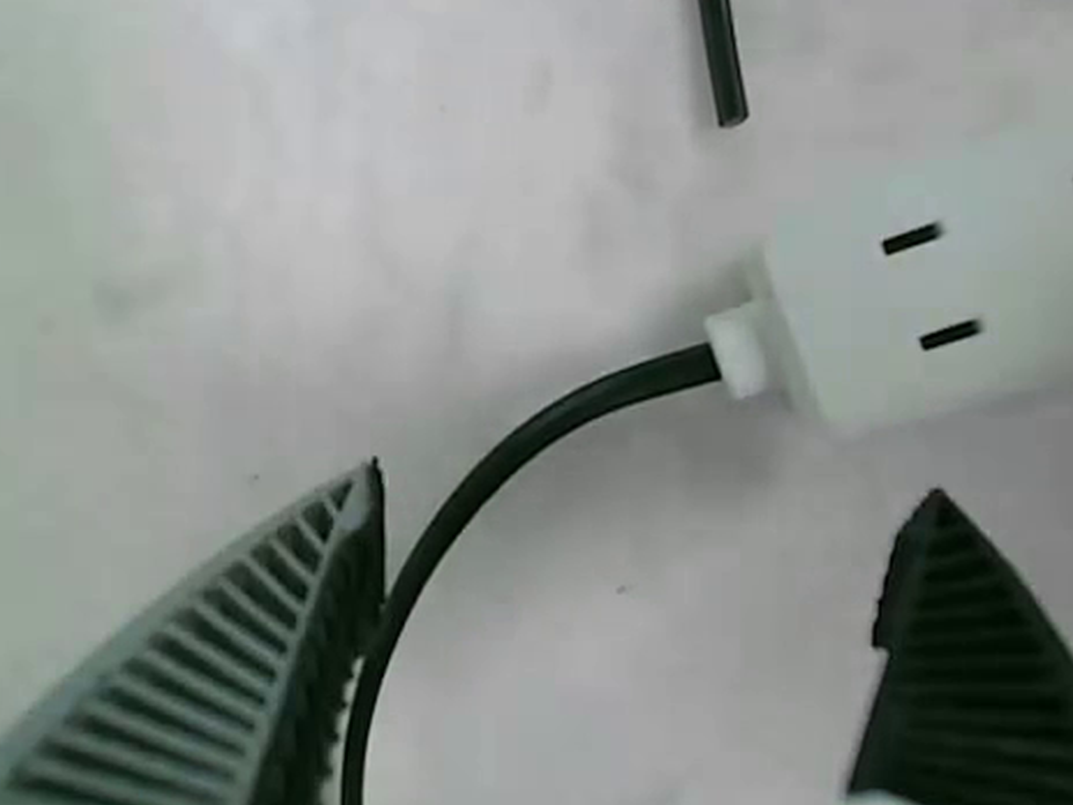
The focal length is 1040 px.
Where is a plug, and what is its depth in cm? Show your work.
Pixel: (977, 274)
Edges: (920, 168), (996, 394)
Apparent span = √((996 − 920)² + (394 − 168)²) = 238 px
True span ≈ 2.7 cm
Distance from the camera = focal length × true span ÷ apparent span = 1040 × 2.7 ÷ 238 = 11.8 cm
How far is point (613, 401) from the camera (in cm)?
13.9
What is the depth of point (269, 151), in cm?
15.6
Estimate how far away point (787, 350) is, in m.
0.12
